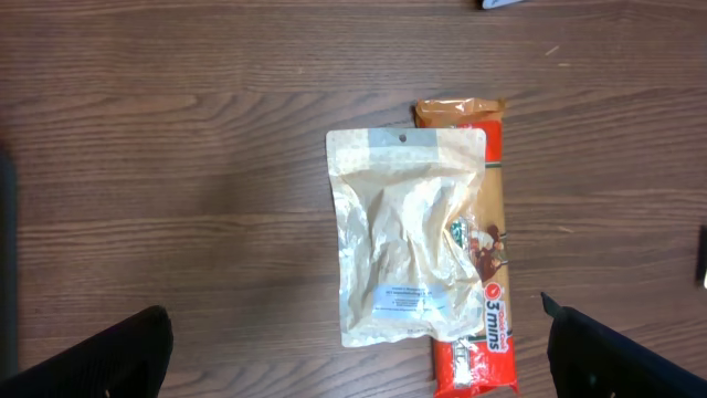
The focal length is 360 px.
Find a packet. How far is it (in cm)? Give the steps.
Position in the image: (405, 171)
Endpoints: (405, 130), (417, 336)
Apparent span = √((417 − 405)² + (336 − 130)²) = 206 px
True span ≈ 21.9 cm
Distance = focal length × true span ÷ apparent span = 360 × 21.9 ÷ 206 = 38.3 cm
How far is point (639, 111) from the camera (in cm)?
42.5
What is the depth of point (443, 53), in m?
0.394
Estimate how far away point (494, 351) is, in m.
0.375
